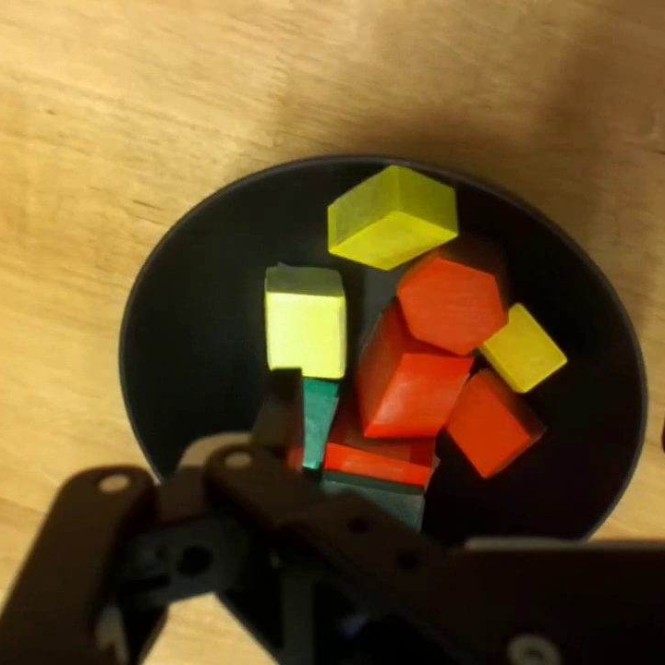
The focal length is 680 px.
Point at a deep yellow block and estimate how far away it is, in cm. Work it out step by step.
Pixel: (393, 218)
Endpoints: (329, 247), (451, 187)
Span in the image = √((451 − 329)² + (247 − 187)²) = 136 px
True span ≈ 4.5 cm
Depth = focal length × true span ÷ span in the image = 680 × 4.5 ÷ 136 = 22.5 cm
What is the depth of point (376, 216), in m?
0.215
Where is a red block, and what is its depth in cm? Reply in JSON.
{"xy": [410, 375], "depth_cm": 24.1}
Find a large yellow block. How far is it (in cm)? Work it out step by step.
Pixel: (304, 289)
Endpoints: (305, 267), (305, 375)
Span in the image = 375 − 267 = 108 px
True span ≈ 4.1 cm
Depth = focal length × true span ÷ span in the image = 680 × 4.1 ÷ 108 = 25.8 cm
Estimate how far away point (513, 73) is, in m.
0.226
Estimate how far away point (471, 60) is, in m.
0.226
